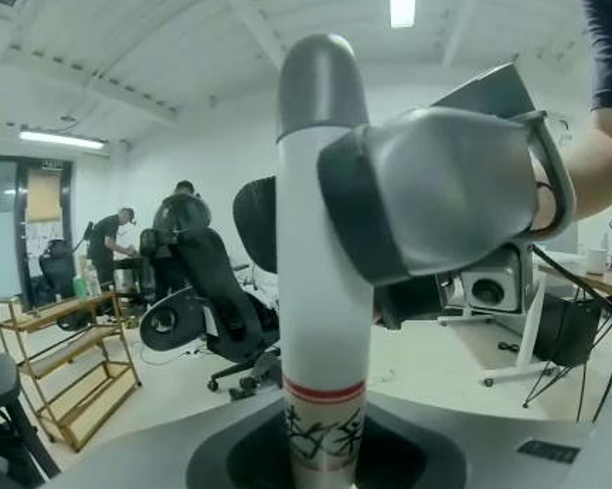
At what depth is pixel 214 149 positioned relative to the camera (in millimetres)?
2483

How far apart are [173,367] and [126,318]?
155.3 centimetres

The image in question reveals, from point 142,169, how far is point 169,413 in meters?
3.439

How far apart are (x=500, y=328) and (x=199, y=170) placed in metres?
3.722

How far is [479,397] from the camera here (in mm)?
761

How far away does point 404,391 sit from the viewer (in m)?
0.951

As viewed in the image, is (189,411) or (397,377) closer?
(189,411)

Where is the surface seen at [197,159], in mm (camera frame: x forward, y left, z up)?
(2559, 1378, 1110)

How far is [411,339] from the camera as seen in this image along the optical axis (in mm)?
1534

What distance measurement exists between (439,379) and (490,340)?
0.735 metres

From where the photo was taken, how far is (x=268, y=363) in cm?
81.1

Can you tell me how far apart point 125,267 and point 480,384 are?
3.890 meters

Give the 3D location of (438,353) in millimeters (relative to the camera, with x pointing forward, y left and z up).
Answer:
(1263, -970, -777)

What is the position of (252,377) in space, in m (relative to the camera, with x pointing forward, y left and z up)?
(0.722, 0.214, -0.511)

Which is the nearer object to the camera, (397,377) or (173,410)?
(173,410)

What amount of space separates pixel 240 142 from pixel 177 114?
1320 millimetres

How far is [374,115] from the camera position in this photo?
194.3 cm

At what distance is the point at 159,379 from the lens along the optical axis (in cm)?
114.9

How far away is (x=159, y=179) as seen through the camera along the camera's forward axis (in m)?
2.768

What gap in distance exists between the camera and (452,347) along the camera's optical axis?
129.2 cm
